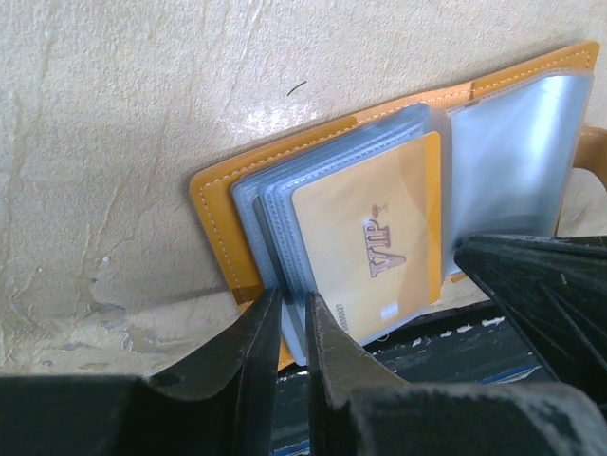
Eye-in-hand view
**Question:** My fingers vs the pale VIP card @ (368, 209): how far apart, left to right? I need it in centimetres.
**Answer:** Right: 2.6 cm.

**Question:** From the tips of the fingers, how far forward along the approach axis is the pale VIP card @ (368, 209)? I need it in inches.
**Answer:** 0.7 in.

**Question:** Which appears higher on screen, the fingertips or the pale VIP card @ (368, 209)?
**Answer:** The pale VIP card @ (368, 209).

